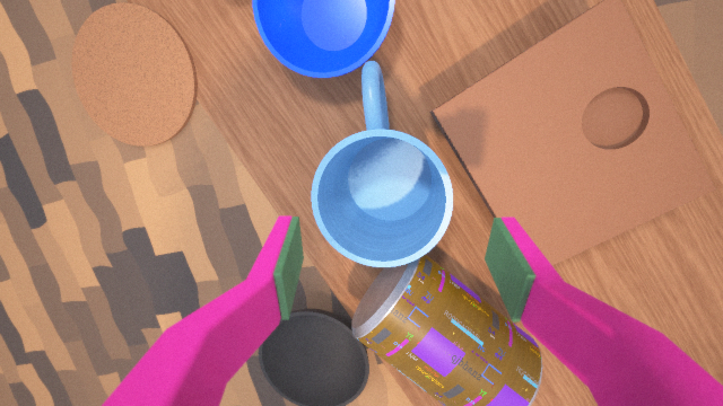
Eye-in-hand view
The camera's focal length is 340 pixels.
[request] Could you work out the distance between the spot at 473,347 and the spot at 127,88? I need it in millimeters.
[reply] 312
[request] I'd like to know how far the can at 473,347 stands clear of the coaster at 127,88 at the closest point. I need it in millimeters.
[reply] 192
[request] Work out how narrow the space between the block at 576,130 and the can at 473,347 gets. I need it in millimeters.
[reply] 36
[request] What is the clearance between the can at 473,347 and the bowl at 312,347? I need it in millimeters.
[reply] 12
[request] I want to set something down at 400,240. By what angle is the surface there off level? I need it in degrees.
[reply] 86
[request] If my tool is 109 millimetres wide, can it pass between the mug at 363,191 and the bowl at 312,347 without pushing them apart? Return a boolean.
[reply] false
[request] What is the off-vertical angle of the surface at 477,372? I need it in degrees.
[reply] 72
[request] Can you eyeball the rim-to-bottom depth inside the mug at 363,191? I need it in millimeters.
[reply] 65
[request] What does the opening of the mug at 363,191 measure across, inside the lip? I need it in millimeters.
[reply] 72
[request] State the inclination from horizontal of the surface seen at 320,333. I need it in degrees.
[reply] 0
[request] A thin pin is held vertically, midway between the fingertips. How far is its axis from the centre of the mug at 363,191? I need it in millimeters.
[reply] 14
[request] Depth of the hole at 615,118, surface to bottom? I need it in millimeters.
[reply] 6
